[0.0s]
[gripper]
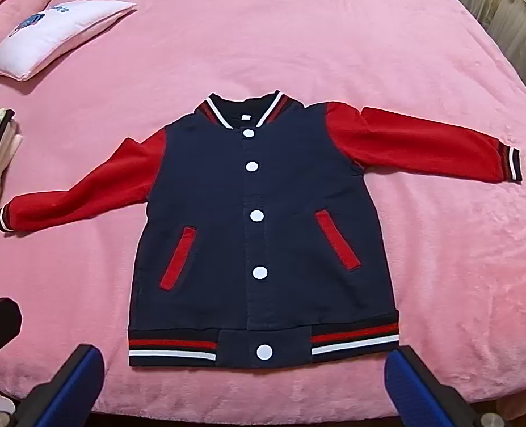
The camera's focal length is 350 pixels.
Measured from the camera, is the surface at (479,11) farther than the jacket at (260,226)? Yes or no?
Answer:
Yes
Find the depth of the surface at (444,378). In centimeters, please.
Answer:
Maybe 34.4 centimeters.
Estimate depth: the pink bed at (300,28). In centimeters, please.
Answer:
That's 68.9 centimeters.
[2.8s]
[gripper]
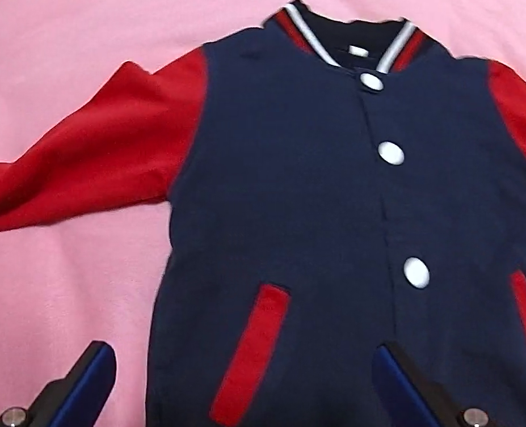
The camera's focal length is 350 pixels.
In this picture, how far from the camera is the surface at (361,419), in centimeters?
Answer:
The camera is 16.7 centimeters from the surface at (361,419).
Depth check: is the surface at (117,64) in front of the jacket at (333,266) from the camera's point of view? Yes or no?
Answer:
No
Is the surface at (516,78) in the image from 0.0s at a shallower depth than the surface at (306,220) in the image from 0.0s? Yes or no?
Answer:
No
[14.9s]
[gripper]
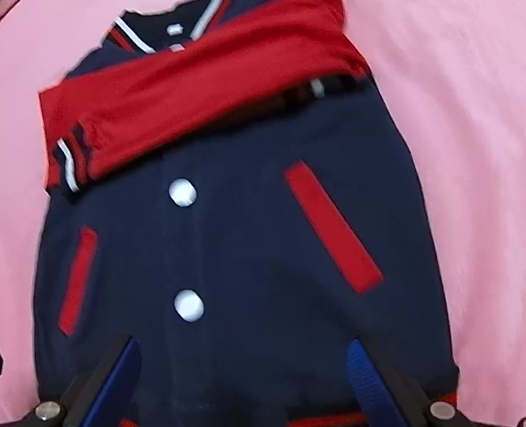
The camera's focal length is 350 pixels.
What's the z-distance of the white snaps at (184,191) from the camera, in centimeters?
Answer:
23.8 centimeters from the camera.
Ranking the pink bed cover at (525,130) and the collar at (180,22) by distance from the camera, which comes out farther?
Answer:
The collar, by depth.
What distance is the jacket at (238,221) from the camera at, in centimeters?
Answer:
Approximately 21.8 centimeters.
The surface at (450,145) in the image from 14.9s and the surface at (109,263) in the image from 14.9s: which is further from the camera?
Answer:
The surface at (109,263) in the image from 14.9s is the farther one.
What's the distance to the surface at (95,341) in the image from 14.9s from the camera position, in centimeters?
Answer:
Depth: 22.2 centimeters.
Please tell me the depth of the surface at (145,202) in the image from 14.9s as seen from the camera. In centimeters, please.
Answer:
24.6 centimeters from the camera.
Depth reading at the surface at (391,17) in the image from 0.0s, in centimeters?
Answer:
Around 68.3 centimeters.
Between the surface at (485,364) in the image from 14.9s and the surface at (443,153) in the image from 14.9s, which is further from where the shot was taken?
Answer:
The surface at (443,153) in the image from 14.9s, by depth.
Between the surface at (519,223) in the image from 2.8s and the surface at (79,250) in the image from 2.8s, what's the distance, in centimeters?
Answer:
Best guess: 32.5 centimeters.
